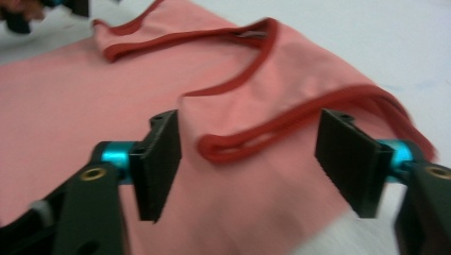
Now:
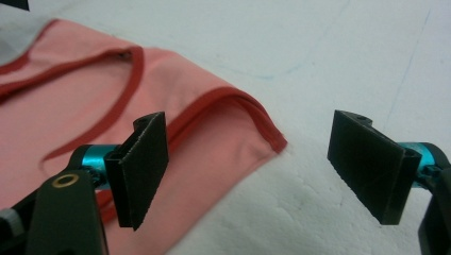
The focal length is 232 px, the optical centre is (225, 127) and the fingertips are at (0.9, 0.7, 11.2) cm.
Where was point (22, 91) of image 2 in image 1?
[133, 54]
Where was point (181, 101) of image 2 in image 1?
[320, 84]
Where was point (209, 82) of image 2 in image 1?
[355, 75]
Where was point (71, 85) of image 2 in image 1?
[182, 56]
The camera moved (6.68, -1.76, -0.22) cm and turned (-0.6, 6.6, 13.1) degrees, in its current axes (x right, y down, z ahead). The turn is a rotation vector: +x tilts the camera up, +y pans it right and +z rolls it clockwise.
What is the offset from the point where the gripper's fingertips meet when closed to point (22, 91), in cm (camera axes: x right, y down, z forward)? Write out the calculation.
In image 1: (133, 54)
Lens distortion: small
Corrected for the turn = (133, 54) rotated by (0.6, -6.6, -13.1) degrees = (85, 74)
Parallax in x = 85 - 22 = 63 px
Pixels from centre = 85 - 225 = -140 px
Depth = (focal length * move right - pixels from centre * move ahead) / parallax = (232 * 6.68 - (-140) * (-0.22)) / 63 = (1549.76 - 30.8) / 63 = 1518.96 / 63 = 24.1 cm
Right of the camera = (x - centre x) * depth / focal length = (22 - 225) * 24.1 / 232 = -21.1 cm
Down from the camera = (y - centre y) * depth / focal length = (91 - 127) * 24.1 / 232 = -3.7 cm
Offset = (right, down, depth) - fingertips = (-21.1, -3.7, 24.1) - (0.9, 0.7, 11.2) = (-22.0, -4.4, 12.9) cm
Between the fingers? no
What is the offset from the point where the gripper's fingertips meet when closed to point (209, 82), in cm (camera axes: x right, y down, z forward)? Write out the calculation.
In image 1: (355, 75)
Lens distortion: small
Corrected for the turn = (355, 75) rotated by (0.6, -6.6, -13.1) degrees = (308, 51)
Parallax in x = 308 - 209 = 99 px
Pixels from centre = 308 - 225 = 83 px
Depth = (focal length * move right - pixels from centre * move ahead) / parallax = (232 * 6.68 - 83 * (-0.22)) / 99 = (1549.76 - (-18.26)) / 99 = 1568.02 / 99 = 15.8 cm
Right of the camera = (x - centre x) * depth / focal length = (209 - 225) * 15.8 / 232 = -1.1 cm
Down from the camera = (y - centre y) * depth / focal length = (82 - 127) * 15.8 / 232 = -3.1 cm
Offset = (right, down, depth) - fingertips = (-1.1, -3.1, 15.8) - (0.9, 0.7, 11.2) = (-2.0, -3.8, 4.6) cm
Between the fingers? no
